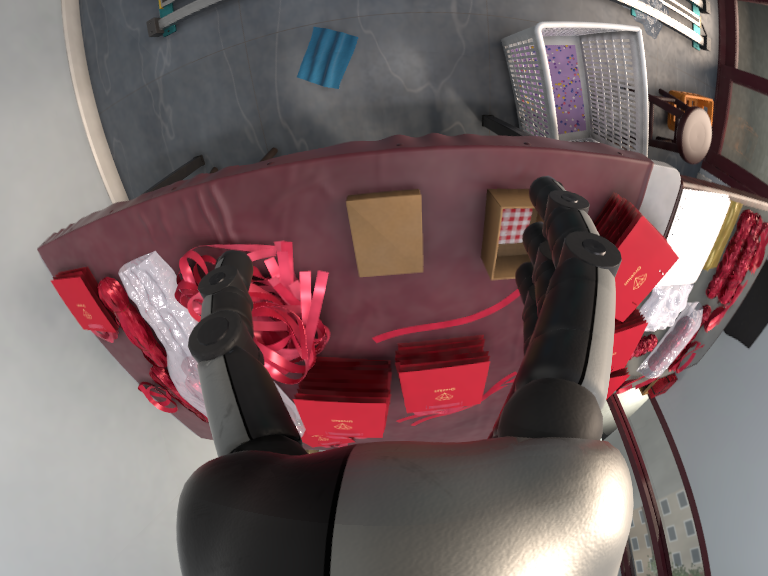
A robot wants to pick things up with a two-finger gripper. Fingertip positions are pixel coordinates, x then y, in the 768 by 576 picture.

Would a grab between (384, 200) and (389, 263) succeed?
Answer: No

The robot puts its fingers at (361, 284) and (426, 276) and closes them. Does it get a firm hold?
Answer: No

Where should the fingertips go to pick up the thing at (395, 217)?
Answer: [[350, 238], [423, 230]]

